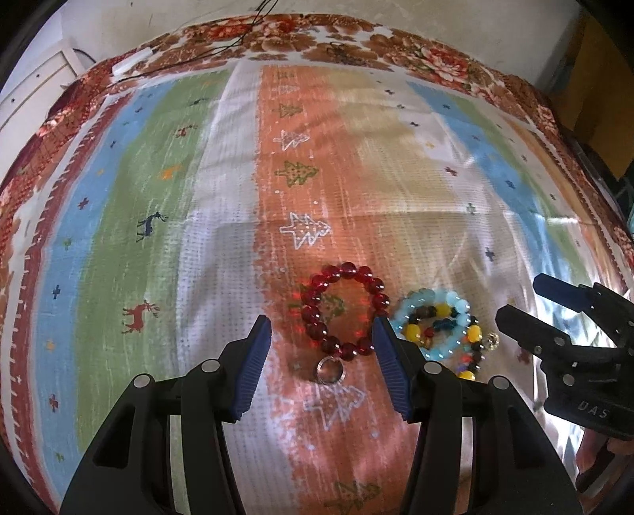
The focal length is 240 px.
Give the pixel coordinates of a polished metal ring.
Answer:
[329,370]

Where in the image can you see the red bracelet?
(343,311)

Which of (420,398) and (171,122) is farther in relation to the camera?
(171,122)

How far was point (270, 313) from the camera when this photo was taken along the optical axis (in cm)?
16.6

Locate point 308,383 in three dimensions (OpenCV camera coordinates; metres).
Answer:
(-0.009, 0.080, 0.147)

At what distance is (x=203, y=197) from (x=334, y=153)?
0.147 m

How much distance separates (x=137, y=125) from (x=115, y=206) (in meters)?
0.181

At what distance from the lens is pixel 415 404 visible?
65 millimetres

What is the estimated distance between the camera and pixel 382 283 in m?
0.185

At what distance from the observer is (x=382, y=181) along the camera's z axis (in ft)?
0.787

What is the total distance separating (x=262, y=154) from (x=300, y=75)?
9.93 inches

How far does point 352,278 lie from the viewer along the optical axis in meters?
0.189

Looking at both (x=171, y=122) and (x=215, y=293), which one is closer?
(x=215, y=293)

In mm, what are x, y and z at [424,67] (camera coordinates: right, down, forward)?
(299, -563, 491)

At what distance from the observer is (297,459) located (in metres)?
0.119

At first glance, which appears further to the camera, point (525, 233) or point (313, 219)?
point (525, 233)

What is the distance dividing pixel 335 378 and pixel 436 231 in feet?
0.534

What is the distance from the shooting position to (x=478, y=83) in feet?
1.689

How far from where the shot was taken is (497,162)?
31.2 cm

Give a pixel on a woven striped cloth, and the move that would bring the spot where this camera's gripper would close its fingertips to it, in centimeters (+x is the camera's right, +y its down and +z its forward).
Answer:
(222, 246), offset (-7.9, -4.7, 5.4)
